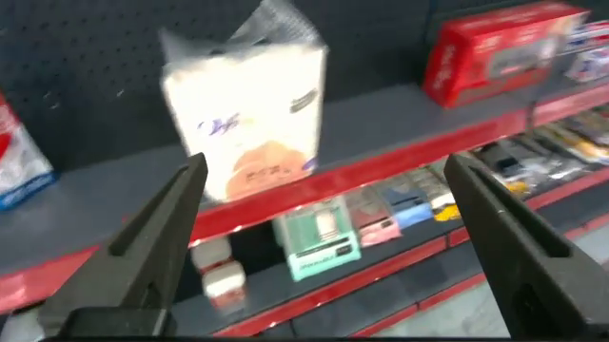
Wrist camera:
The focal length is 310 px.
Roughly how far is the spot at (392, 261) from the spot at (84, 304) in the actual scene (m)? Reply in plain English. Roughly 0.804 m.
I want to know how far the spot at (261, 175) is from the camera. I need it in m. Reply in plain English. Looks like 0.363 m.
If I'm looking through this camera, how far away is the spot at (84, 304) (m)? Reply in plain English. It's 0.065 m away.
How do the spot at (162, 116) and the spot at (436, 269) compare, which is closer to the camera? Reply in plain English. Pretty sure it's the spot at (162, 116).
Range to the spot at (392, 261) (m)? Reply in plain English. Roughly 0.797 m from the viewpoint.
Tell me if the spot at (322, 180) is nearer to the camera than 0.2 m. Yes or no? no
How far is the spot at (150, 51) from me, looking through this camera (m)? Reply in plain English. Looks like 0.527 m.
